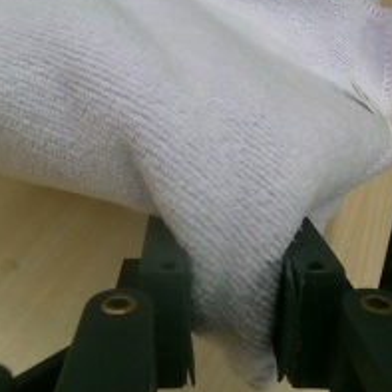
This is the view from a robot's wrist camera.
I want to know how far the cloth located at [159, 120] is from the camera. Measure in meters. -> About 0.087 m.
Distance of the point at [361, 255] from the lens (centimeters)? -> The depth is 22.9 cm.
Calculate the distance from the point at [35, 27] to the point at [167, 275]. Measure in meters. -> Straight line: 0.059 m.
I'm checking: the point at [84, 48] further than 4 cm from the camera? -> yes
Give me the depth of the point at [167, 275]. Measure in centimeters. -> Estimated at 7.7 cm.
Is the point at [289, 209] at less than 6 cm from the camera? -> no
